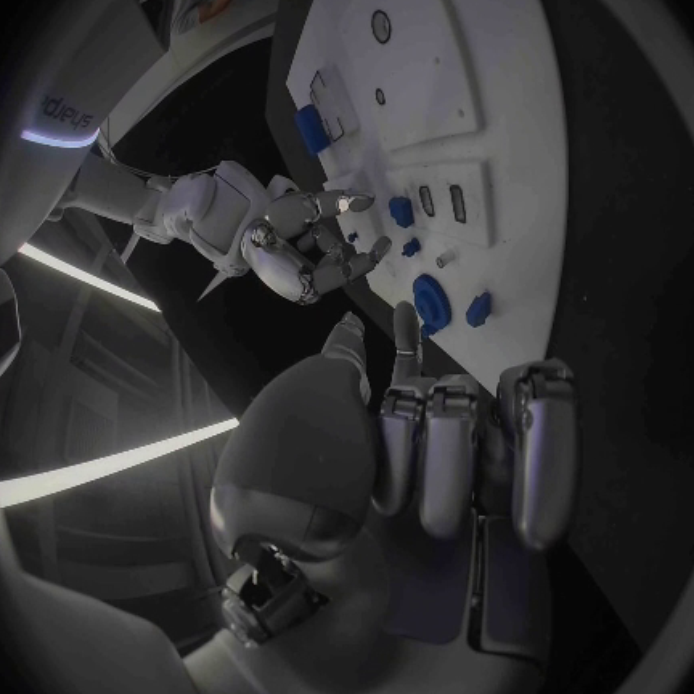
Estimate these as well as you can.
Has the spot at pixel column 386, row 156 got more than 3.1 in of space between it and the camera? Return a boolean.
true

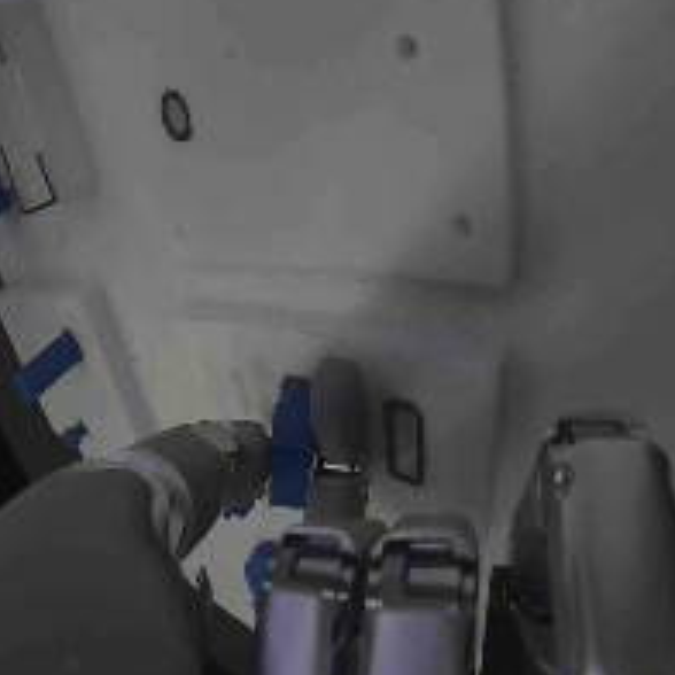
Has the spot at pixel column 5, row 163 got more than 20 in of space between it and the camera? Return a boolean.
false

